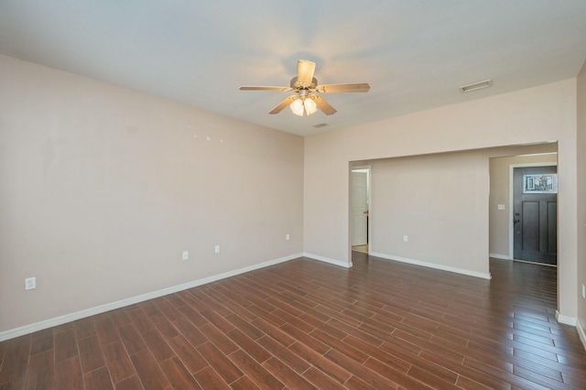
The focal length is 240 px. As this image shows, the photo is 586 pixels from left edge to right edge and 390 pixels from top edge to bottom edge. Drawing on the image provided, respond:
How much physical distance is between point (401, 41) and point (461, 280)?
3.76 meters

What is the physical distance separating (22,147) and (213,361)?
9.23 feet

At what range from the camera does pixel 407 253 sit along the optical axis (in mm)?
4957

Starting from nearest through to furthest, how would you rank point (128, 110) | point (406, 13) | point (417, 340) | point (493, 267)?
point (406, 13)
point (417, 340)
point (128, 110)
point (493, 267)

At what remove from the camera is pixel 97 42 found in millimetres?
2107

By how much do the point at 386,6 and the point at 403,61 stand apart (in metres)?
0.80

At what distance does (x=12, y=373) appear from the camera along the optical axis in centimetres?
192

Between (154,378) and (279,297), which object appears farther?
(279,297)

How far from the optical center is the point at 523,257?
16.2 feet

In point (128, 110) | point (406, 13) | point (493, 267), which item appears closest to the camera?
point (406, 13)

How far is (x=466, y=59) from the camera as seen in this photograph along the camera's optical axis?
2.30 metres

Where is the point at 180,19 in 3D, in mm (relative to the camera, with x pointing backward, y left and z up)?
(-1821, 851, 1330)

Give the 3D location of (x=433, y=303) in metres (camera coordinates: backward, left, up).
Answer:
(-3.13, -1.83, -1.42)

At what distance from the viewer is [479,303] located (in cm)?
312

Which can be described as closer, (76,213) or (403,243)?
(76,213)

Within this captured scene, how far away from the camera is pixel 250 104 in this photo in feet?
11.5

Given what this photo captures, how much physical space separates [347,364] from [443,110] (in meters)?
3.52

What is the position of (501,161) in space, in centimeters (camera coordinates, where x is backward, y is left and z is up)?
(-514, -446, 72)

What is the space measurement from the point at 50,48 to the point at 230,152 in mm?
2322

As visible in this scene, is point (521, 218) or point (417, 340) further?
point (521, 218)

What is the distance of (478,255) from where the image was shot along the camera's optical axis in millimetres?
4078

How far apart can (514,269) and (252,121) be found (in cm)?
554

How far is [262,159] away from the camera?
4.64m
